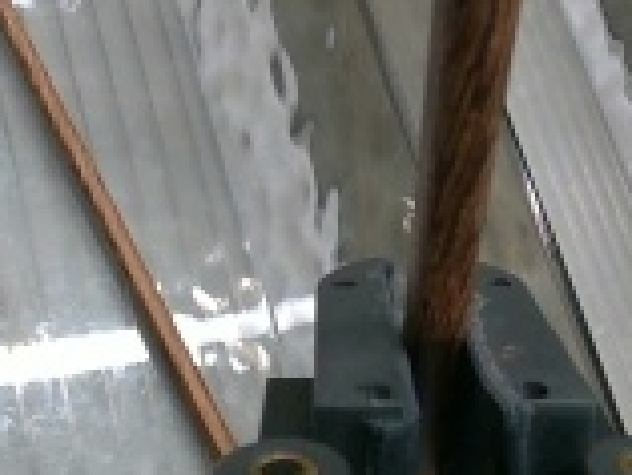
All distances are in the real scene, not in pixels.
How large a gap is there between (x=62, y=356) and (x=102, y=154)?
2.22 inches

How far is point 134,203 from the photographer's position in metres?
0.23

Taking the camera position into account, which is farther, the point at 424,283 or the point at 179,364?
the point at 179,364

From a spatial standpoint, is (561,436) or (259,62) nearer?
(561,436)

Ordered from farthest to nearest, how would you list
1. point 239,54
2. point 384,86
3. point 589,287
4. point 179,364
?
point 589,287, point 239,54, point 179,364, point 384,86

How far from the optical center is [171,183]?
0.24 meters

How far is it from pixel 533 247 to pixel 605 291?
13.6cm

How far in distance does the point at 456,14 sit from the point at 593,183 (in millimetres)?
288

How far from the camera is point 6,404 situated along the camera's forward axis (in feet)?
0.65

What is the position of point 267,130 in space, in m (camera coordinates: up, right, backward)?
(0.028, -0.013, -0.233)

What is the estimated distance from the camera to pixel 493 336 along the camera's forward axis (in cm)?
9.1

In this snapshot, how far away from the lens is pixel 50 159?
0.23 meters

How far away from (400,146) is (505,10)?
0.400 feet

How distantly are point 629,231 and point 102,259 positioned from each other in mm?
213

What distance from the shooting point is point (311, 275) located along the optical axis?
0.22m

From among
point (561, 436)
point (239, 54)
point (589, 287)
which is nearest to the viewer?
point (561, 436)

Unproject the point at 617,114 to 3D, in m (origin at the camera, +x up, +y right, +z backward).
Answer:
(0.051, 0.125, -0.360)

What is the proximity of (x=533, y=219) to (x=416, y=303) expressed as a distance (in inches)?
4.62

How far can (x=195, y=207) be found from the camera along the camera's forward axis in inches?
9.52

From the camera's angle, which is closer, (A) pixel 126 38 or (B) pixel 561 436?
(B) pixel 561 436

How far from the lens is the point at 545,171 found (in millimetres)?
327

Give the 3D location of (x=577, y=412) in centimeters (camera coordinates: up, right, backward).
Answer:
(-1.6, 2.3, -7.6)

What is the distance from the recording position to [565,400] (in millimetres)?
77
